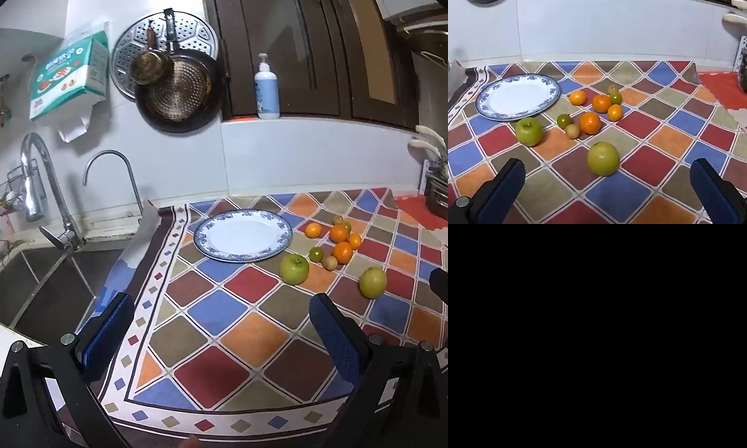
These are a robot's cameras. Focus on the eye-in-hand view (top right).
Give me the width of the yellow-green apple at x=603, y=158, please. Report lengths in m. Round it. -> I'd estimate 0.05 m.
What's the depth of the yellow-green apple at x=603, y=158 in this frame (m)? Round it. -> It's 0.27 m away.
